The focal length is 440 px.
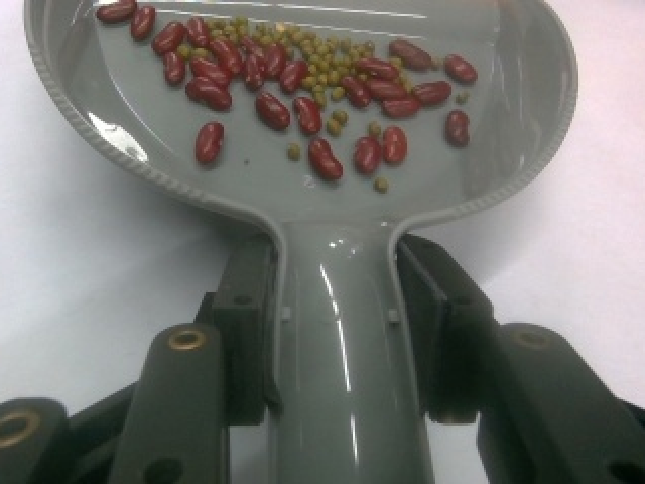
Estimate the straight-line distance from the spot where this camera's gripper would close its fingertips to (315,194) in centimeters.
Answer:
2.9

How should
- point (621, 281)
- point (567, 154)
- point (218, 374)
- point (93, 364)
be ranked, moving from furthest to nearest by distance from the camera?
1. point (567, 154)
2. point (621, 281)
3. point (93, 364)
4. point (218, 374)

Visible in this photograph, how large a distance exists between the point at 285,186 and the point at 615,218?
0.14 meters

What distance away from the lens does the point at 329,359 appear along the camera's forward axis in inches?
3.19

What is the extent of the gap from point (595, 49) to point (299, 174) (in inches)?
8.45

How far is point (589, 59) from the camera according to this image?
0.807 feet

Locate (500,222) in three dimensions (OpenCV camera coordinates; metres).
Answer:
(0.068, -0.007, 0.174)

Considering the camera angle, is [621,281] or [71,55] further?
[621,281]

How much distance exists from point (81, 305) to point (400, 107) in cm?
12.6

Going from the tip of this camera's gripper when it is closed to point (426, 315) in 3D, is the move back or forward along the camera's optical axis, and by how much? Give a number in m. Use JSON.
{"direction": "back", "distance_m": 0.035}

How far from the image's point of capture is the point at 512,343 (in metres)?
0.07

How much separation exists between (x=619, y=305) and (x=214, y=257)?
0.14m

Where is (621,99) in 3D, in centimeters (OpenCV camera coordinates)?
(15.1, -7.2, 23.1)

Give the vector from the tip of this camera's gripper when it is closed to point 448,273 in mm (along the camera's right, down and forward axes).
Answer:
(22, -2, -31)

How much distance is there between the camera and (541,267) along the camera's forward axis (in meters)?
0.17

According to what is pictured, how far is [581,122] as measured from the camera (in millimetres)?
216

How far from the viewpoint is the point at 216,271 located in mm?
141

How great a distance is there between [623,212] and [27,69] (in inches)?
9.91

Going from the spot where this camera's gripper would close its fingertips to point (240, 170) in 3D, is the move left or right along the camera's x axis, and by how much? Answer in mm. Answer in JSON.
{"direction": "left", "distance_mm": 26}

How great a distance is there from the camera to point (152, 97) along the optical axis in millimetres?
145

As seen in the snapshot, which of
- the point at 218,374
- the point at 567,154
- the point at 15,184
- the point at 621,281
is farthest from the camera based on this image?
the point at 567,154

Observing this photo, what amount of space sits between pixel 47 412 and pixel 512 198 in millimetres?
175

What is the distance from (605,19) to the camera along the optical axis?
0.27 m

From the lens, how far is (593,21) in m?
0.27

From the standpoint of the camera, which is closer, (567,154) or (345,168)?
(345,168)

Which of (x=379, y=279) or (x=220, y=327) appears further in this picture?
(x=379, y=279)

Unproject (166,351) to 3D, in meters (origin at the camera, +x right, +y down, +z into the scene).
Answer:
(-0.023, 0.016, 0.064)
